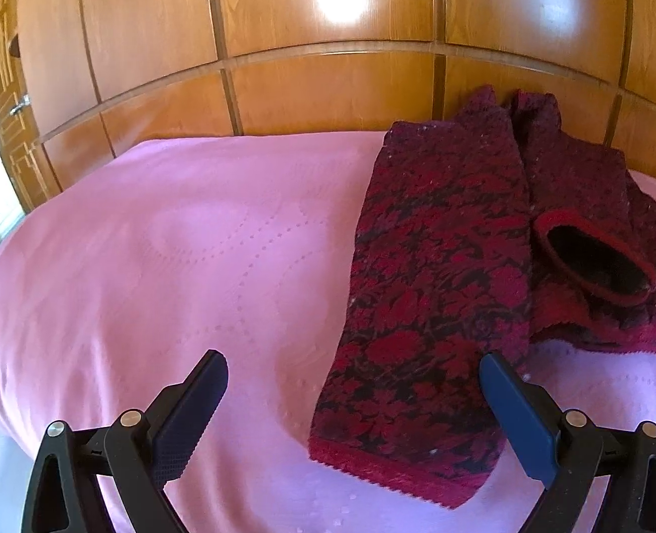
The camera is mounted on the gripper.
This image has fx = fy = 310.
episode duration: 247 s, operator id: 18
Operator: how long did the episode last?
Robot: the episode lasted 247 s.
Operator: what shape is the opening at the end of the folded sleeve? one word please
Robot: oval
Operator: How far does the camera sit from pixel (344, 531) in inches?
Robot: 4.2 inches, roughly.
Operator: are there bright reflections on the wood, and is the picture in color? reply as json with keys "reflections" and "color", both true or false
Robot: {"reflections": true, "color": true}
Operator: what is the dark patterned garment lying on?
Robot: on the pink cloth
